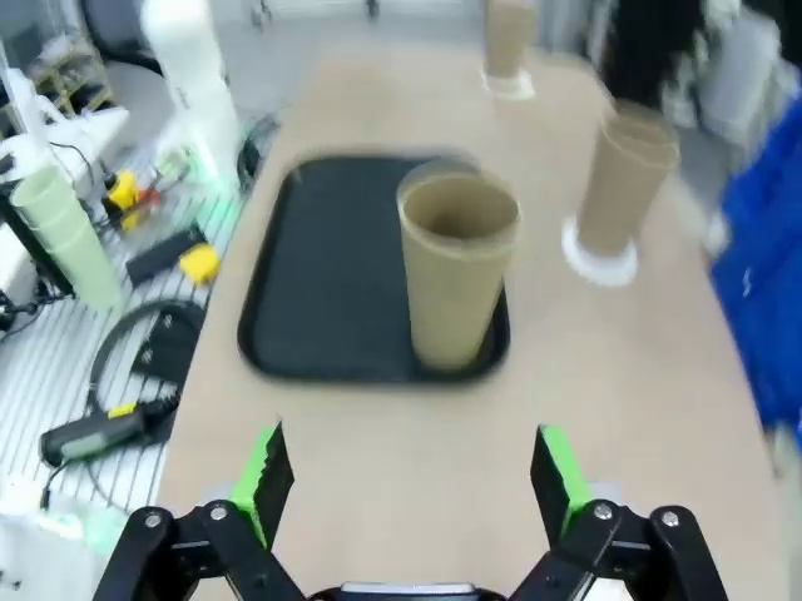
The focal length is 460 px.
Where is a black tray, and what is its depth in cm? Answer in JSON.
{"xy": [323, 318], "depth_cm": 44.6}
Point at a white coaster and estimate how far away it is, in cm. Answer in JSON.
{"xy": [608, 272], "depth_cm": 48.3}
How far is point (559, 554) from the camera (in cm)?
7.7
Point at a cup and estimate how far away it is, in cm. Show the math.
Location: (460, 218)
Edge pixels: (406, 271), (509, 261)
Apparent size = sqrt((509 - 406)^2 + (271 - 261)^2) = 103 px
Real size: about 7.5 cm
Depth = focal length * real size / apparent size = 460 * 7.5 / 103 = 33.5 cm
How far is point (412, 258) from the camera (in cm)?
31.3
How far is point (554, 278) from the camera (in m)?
0.48
